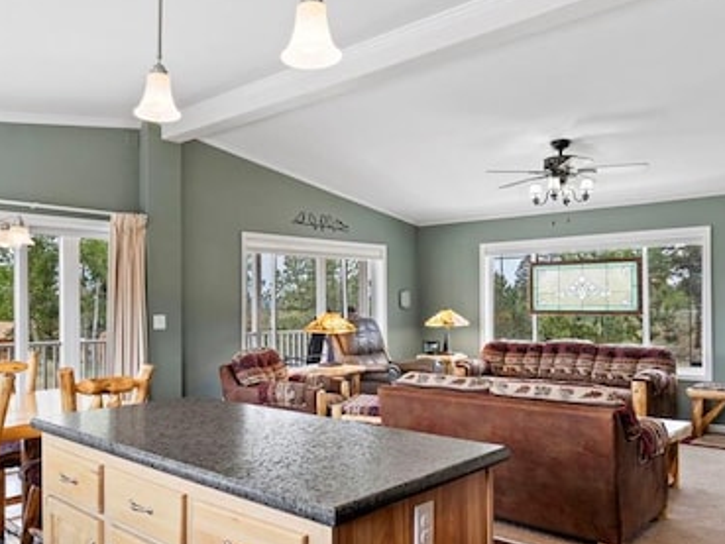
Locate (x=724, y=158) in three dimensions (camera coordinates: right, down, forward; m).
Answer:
(3.14, -0.99, 6.26)

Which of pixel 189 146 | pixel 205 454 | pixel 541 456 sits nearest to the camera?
pixel 205 454

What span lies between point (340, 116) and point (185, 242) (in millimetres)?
1875

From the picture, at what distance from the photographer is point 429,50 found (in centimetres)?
388

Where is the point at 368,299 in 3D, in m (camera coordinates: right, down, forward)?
(0.04, 0.38, 8.59)

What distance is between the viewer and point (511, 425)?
147 inches

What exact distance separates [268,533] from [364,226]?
23.0 feet

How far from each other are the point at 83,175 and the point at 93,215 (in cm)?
36

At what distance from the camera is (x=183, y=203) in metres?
5.97

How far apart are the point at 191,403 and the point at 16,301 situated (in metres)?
3.04

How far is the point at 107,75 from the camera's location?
4242 mm

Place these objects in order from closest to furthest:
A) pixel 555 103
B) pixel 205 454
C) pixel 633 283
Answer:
pixel 205 454, pixel 555 103, pixel 633 283

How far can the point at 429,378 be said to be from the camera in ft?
14.0

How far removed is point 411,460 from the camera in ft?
5.52

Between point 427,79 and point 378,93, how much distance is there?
0.46 m

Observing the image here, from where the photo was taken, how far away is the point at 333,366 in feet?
22.6

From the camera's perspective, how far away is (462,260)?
29.5ft

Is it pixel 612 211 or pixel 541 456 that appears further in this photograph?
pixel 612 211

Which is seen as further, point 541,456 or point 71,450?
point 541,456

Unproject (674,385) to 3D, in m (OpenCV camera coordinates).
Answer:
(3.14, 1.19, 7.01)

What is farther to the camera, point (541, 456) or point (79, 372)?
point (79, 372)

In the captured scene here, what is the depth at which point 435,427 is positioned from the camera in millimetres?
4067

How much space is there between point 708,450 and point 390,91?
14.1 ft
